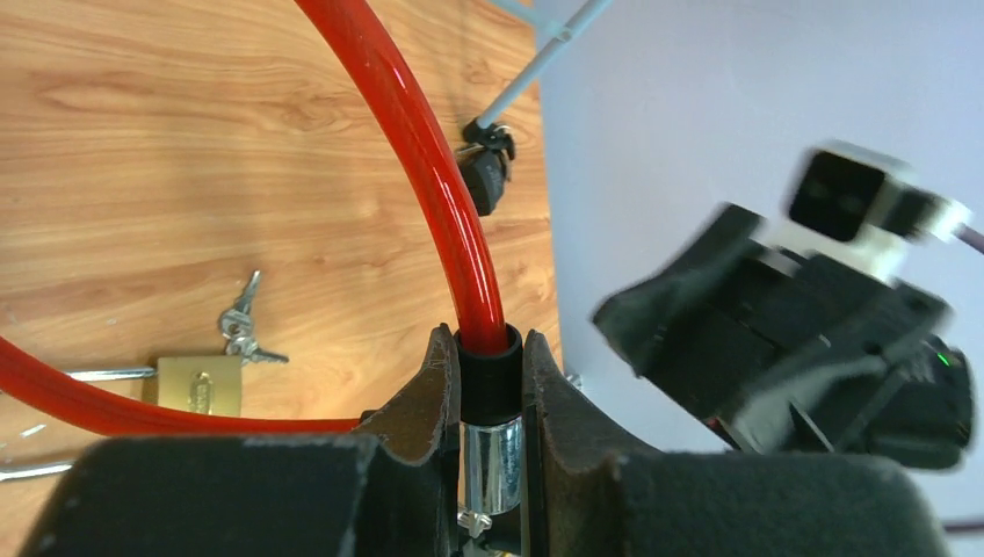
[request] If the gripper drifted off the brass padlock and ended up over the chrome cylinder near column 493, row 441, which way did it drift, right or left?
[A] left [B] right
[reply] B
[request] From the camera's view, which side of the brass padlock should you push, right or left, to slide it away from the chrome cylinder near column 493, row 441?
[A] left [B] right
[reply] B
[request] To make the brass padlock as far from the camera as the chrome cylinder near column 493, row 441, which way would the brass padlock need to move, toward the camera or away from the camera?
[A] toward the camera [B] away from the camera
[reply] A
